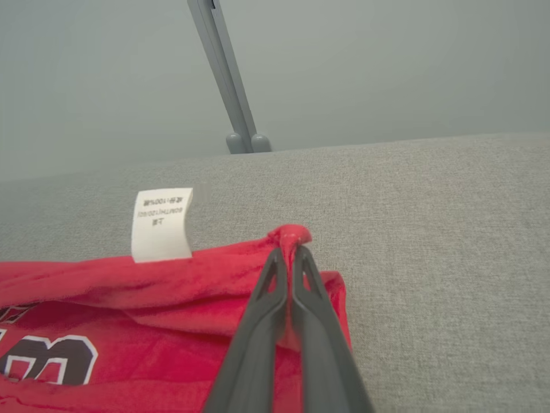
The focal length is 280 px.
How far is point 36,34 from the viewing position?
1.915ft

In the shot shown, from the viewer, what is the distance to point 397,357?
0.13m

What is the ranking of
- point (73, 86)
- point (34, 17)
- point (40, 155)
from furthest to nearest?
point (40, 155), point (73, 86), point (34, 17)

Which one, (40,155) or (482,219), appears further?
(40,155)

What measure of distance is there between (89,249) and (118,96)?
52.4 centimetres

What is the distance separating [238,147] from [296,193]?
1.457ft

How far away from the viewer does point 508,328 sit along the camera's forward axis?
13.0 centimetres

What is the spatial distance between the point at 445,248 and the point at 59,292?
8.64 inches

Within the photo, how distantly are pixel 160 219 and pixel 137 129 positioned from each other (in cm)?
66.4

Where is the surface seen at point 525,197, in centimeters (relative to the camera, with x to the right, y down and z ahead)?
(18.0, -0.7, 19.4)

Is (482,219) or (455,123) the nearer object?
(482,219)

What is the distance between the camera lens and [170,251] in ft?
0.38

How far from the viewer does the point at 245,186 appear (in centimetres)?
27.2

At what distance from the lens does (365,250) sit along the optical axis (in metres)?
0.18

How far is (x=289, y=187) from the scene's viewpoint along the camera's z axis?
0.26m

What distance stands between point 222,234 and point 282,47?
1.333 ft

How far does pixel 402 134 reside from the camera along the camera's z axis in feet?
1.79

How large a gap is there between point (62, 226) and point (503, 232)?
36.9 cm

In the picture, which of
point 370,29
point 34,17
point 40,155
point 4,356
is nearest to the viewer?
point 4,356

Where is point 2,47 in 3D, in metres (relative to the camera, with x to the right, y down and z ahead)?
(-0.577, -0.336, 0.614)

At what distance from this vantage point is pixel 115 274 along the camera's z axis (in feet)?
0.44

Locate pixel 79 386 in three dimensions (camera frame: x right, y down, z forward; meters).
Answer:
(-0.101, 0.092, 0.139)

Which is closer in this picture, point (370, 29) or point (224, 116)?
point (370, 29)
